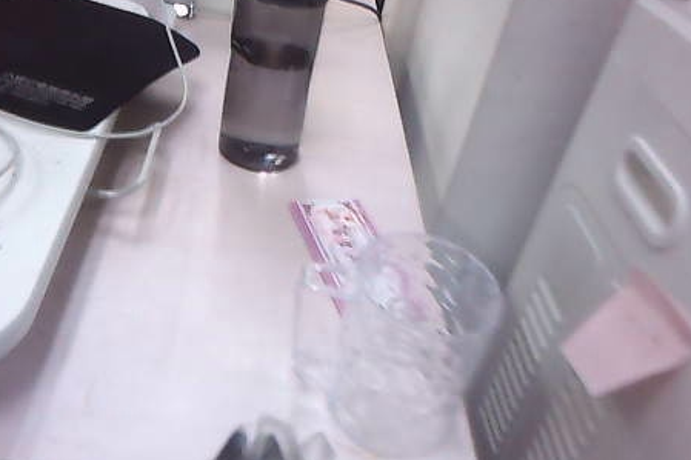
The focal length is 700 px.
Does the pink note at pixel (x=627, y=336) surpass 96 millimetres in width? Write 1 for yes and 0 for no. 0
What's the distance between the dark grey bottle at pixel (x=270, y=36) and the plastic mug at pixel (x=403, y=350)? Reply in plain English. 280 millimetres
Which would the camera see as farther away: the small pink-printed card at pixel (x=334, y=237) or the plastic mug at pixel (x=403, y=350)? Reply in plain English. That's the small pink-printed card.
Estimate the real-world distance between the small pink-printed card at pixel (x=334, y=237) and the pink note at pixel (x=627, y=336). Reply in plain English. Roughly 209 millimetres in a straight line.
